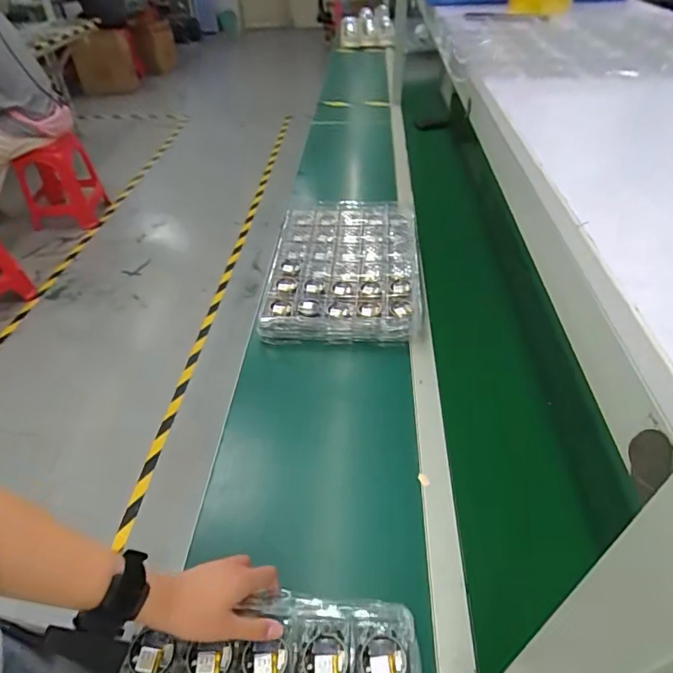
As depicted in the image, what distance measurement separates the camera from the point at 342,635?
48.3 centimetres

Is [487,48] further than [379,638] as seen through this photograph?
Yes

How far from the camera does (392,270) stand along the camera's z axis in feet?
3.18

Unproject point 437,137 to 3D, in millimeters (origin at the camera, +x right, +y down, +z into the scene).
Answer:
(361, -715, 1697)

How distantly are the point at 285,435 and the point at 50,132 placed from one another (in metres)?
2.27

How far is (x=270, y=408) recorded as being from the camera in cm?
103.9

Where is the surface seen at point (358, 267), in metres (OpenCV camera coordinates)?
(0.046, -0.141, 0.969)

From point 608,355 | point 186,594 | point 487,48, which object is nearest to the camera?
point 186,594

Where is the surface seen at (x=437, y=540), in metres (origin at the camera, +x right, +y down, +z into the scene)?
(0.130, 0.262, 0.610)

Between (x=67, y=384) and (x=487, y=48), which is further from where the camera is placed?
(x=67, y=384)

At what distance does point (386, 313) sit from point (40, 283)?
6.898ft

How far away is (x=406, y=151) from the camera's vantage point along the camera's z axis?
1814 mm

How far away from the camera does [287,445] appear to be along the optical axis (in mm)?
1076

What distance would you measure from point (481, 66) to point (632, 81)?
162 mm

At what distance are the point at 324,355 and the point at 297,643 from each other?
0.49 m

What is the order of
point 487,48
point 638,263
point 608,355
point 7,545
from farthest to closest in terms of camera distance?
1. point 638,263
2. point 608,355
3. point 487,48
4. point 7,545

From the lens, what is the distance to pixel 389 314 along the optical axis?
0.85m

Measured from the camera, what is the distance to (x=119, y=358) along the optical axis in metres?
2.26

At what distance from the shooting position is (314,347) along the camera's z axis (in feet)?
2.85

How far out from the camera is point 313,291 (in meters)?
0.93

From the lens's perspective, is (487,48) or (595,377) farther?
(595,377)

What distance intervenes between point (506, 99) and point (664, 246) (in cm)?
47.8

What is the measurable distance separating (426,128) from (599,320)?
1207 mm
